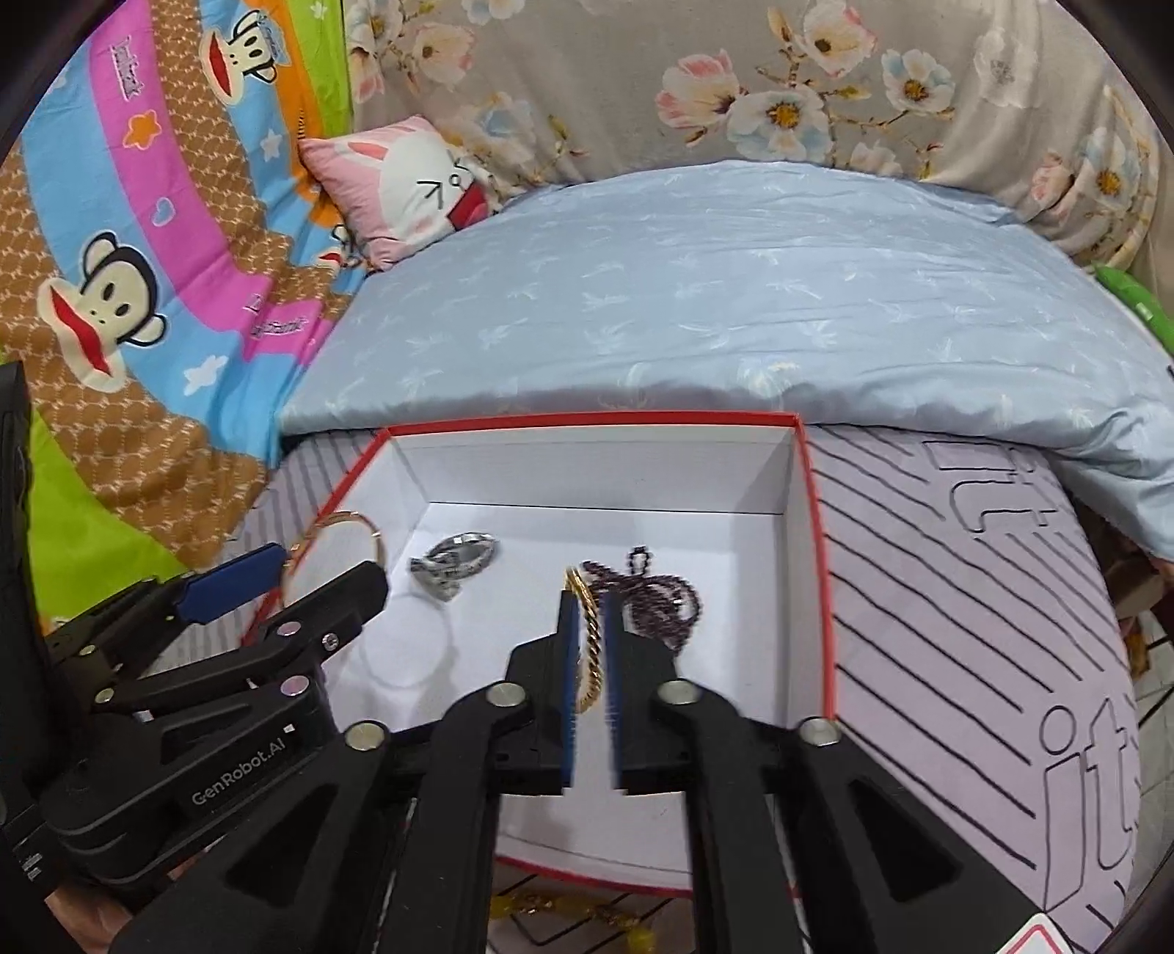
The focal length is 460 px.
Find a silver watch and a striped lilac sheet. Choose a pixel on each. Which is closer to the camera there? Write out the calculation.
Silver watch: at (456, 560), depth ≈ 23.8 cm
Striped lilac sheet: at (954, 588), depth ≈ 16.7 cm
Comparison: 16.7 < 23.8
Answer: striped lilac sheet
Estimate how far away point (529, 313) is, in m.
0.39
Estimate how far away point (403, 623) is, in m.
0.23
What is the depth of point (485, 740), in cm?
6.6
